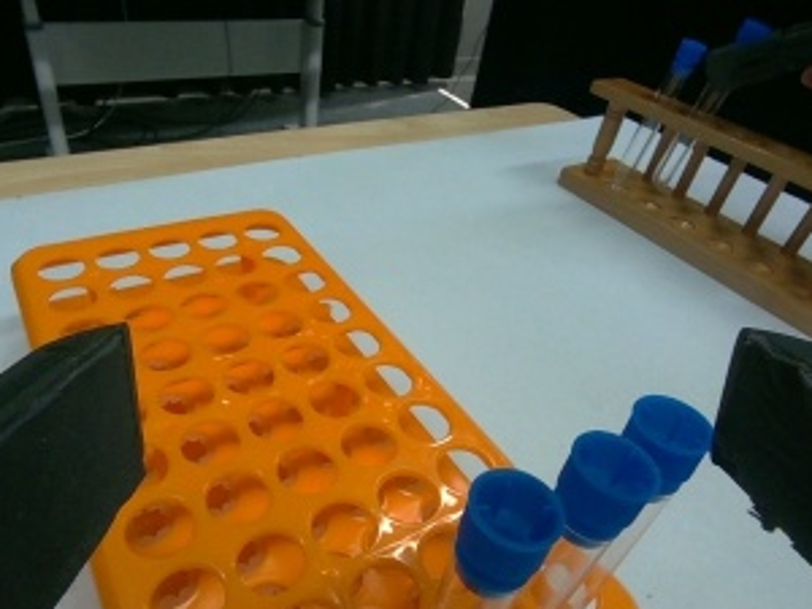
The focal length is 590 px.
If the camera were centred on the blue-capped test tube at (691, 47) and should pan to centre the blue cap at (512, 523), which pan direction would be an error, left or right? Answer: Right
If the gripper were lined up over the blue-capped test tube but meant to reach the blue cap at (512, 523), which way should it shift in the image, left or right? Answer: Left
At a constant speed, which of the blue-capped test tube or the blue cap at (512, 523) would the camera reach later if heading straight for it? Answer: The blue-capped test tube
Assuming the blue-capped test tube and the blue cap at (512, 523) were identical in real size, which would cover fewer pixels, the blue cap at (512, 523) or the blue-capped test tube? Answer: The blue-capped test tube
